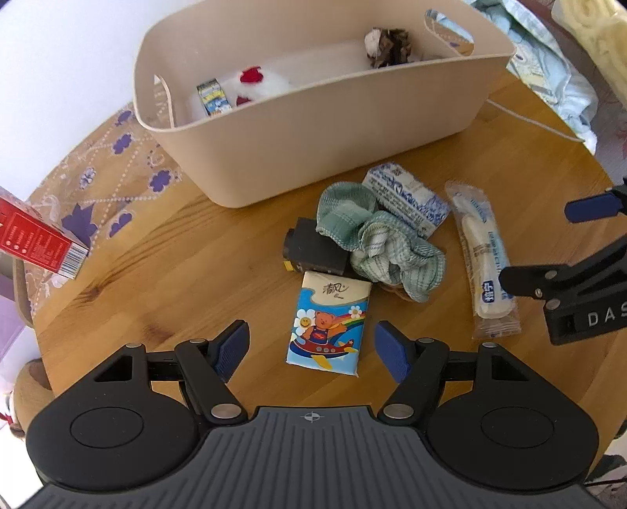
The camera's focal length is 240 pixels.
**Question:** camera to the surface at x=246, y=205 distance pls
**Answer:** 19.3 cm.

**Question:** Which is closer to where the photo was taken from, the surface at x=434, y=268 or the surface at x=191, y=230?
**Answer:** The surface at x=434, y=268.

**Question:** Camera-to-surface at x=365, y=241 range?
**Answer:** 15.6 cm.

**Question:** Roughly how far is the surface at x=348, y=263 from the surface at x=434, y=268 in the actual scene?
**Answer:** 6.1 cm.

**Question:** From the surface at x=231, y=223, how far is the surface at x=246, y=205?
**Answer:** 2.1 cm.

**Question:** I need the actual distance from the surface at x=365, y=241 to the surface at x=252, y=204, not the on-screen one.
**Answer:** 10.5 cm.

